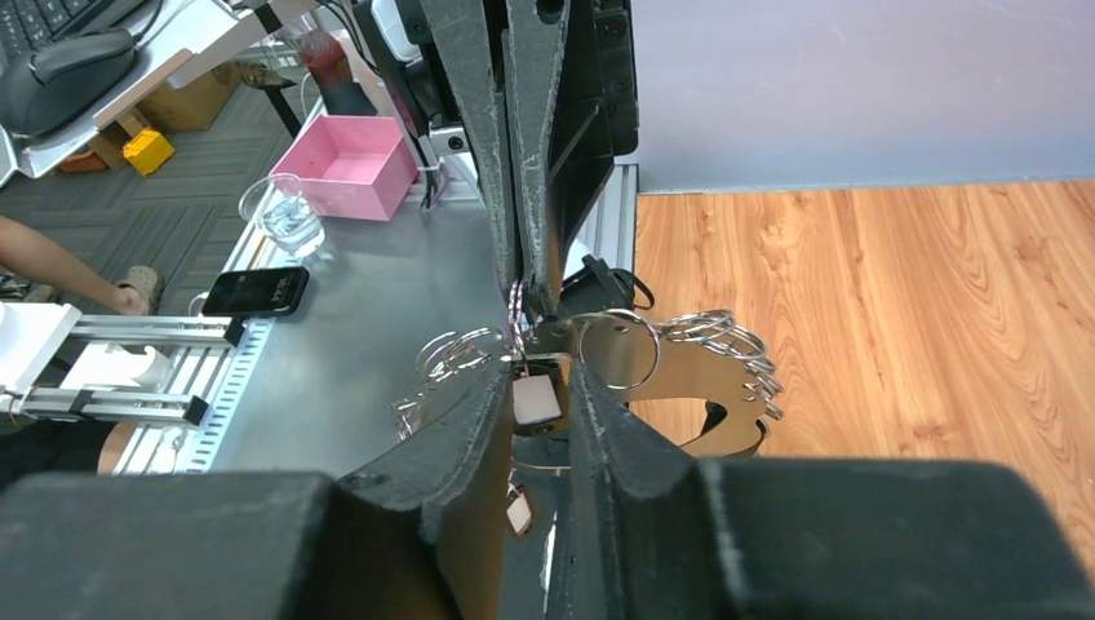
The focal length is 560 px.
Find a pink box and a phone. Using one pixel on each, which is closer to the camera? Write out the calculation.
Pink box: pixel (347, 155), depth ≈ 90.1 cm
Phone: pixel (260, 291), depth ≈ 75.1 cm
Depths: 75.1 < 90.1
Answer: phone
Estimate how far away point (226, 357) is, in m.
0.716
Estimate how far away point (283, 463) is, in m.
0.616
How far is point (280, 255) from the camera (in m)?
0.805
